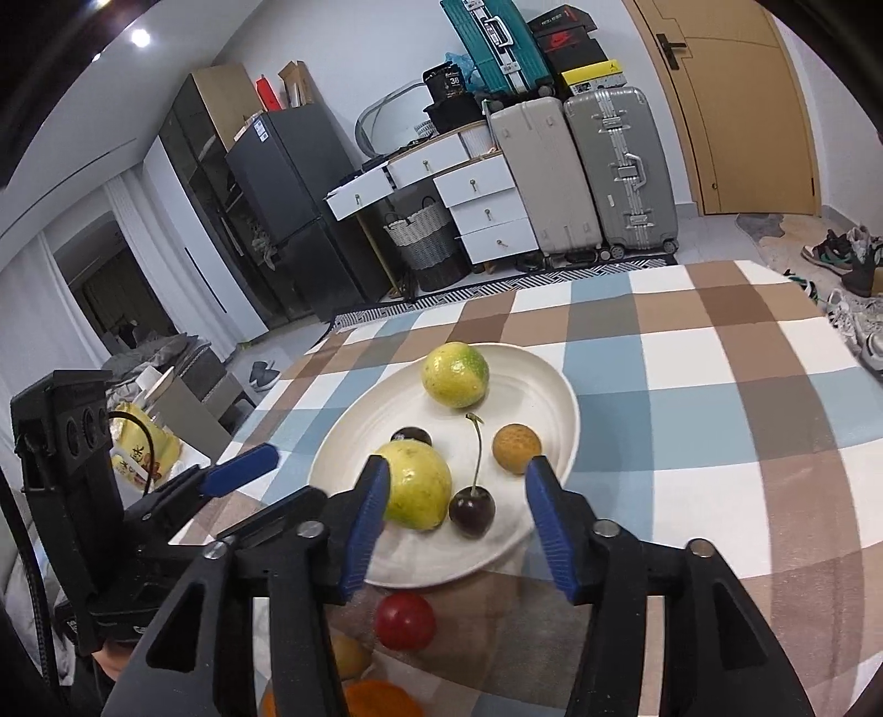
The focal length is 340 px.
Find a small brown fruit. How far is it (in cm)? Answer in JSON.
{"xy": [516, 444], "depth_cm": 18.1}
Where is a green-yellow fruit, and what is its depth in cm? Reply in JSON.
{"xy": [455, 372], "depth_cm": 23.0}
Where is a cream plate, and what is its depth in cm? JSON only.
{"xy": [528, 391], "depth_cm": 23.9}
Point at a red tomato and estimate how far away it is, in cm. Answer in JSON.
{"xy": [406, 618], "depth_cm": 12.6}
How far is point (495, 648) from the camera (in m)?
0.122
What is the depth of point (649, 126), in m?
0.829
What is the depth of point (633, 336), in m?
0.245
